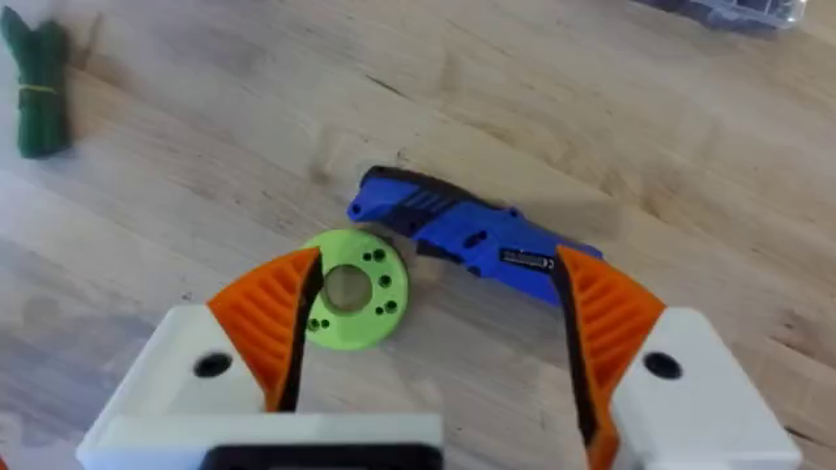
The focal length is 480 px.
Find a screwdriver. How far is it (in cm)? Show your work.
Pixel: (464, 235)
Endpoints: (462, 265), (487, 203)
Span in pixels = sqrt((487 - 462)^2 + (265 - 203)^2) = 67 px
Physical span ≈ 4.6 cm
Depth = focal length * physical span / span in pixels = 480 * 4.6 / 67 = 33.0 cm
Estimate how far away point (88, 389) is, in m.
0.360
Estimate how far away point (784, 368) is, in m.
0.377
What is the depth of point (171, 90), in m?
0.356
